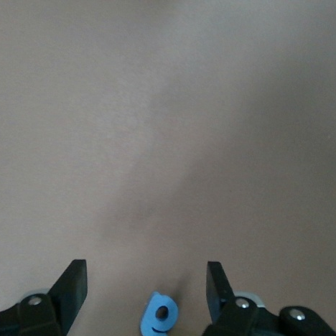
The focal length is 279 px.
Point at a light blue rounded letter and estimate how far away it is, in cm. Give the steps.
Location: (158, 324)
Opposite edges: (144, 312), (173, 326)
Apparent span = √((173 - 144)² + (326 - 312)²) = 32 px
Real span ≈ 2.4 cm
Depth = focal length · real span / apparent span = 279 · 2.4 / 32 = 20.9 cm
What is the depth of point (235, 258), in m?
0.226
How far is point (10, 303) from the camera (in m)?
0.196
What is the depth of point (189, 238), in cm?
22.2
